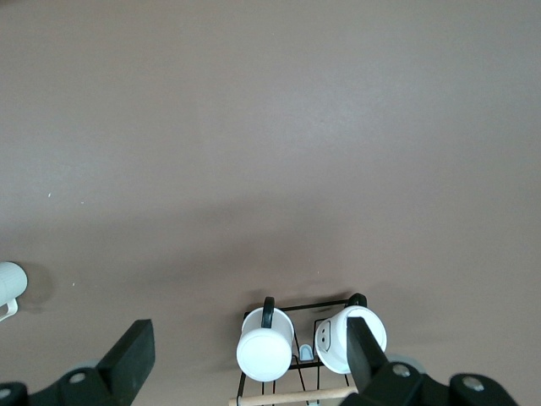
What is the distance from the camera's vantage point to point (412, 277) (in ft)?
2.057

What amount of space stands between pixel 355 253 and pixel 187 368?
0.421 metres

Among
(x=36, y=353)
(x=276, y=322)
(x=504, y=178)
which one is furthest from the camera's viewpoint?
(x=36, y=353)

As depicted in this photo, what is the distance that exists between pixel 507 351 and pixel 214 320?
0.587 metres

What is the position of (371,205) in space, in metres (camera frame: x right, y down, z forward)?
(0.184, 0.001, 0.609)

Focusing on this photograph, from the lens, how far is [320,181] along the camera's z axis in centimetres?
60.6

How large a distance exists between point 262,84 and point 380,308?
1.579ft

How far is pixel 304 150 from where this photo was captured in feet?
1.963

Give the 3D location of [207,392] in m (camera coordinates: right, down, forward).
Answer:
(-0.137, 0.396, 0.684)

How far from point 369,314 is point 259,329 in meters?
0.177

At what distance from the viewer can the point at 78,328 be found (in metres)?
0.673

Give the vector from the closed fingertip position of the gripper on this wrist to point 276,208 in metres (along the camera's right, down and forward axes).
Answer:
(0.019, -0.052, 0.454)

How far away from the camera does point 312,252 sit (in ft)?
2.060

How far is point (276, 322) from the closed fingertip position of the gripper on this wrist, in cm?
41.6

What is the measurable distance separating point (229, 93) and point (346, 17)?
23.9 centimetres

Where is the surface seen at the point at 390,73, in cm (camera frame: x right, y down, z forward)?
(20.6, -23.0, 57.0)

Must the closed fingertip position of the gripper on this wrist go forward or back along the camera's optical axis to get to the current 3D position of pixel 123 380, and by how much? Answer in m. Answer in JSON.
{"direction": "back", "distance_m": 0.045}

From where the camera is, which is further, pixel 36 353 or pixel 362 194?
pixel 36 353

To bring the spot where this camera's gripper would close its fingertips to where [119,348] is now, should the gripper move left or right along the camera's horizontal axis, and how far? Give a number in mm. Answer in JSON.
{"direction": "left", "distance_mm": 47}

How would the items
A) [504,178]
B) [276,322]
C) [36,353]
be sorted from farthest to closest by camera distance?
[36,353] → [504,178] → [276,322]

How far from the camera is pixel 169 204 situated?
2.050ft

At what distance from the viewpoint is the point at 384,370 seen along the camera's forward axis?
0.106 m

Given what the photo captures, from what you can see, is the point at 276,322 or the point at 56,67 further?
the point at 56,67

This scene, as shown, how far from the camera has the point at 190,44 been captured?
576 millimetres

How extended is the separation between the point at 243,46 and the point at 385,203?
38.2 cm

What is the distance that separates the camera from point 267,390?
63.3 cm
